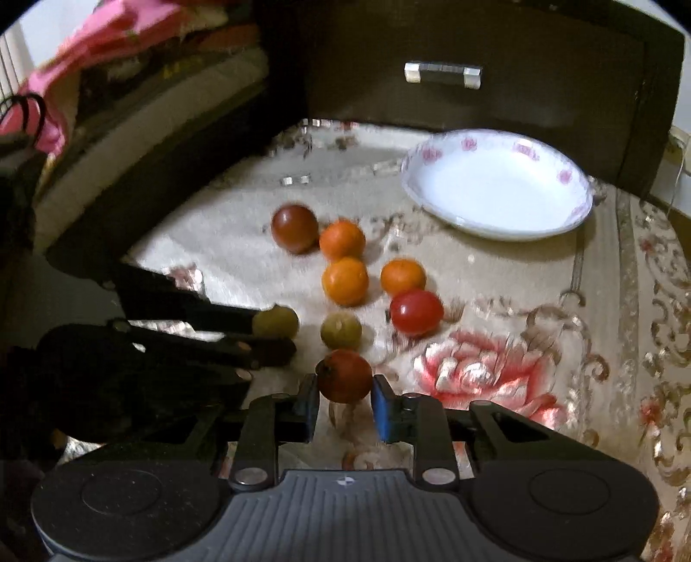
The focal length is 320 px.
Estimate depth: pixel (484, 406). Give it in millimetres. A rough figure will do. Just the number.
85
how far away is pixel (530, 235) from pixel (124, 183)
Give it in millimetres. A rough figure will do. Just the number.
415
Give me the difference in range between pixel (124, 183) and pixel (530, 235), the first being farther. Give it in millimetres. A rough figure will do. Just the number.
99
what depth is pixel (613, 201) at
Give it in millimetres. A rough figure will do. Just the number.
238
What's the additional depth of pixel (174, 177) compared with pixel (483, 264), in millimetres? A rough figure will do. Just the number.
118
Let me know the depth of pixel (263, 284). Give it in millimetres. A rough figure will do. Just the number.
252
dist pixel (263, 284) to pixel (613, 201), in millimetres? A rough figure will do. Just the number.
361
